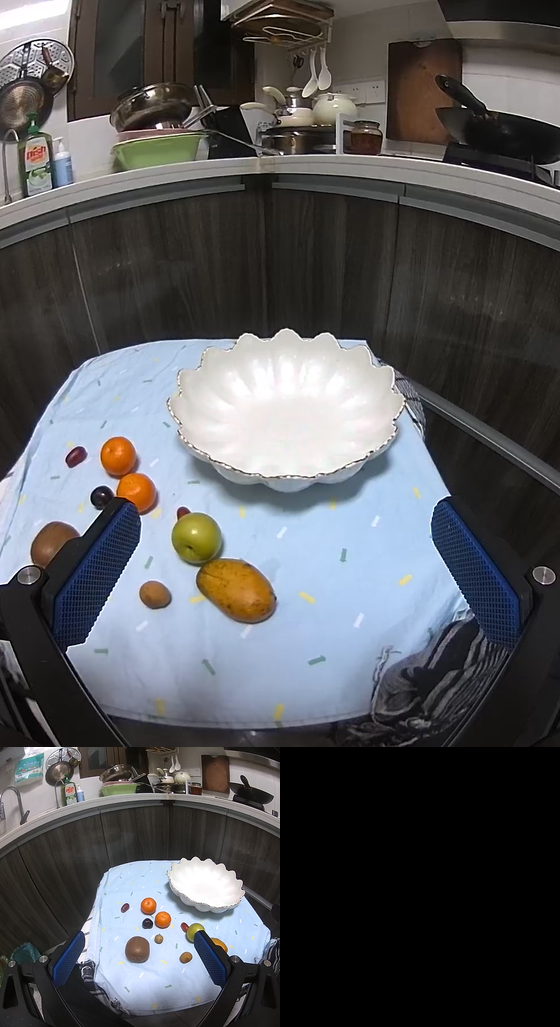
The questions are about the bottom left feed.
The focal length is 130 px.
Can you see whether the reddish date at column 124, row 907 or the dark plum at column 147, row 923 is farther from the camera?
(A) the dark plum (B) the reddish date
(B)
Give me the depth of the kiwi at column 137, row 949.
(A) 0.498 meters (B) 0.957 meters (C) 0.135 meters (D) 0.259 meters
(D)
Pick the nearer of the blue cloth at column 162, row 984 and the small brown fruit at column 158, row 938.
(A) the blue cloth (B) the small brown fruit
(A)
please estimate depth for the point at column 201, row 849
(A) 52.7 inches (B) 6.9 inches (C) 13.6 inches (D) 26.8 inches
(D)
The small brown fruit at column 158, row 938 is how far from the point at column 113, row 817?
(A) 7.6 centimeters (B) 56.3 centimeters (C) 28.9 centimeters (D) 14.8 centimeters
(B)
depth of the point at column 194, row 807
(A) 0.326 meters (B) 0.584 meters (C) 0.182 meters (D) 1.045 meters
(B)
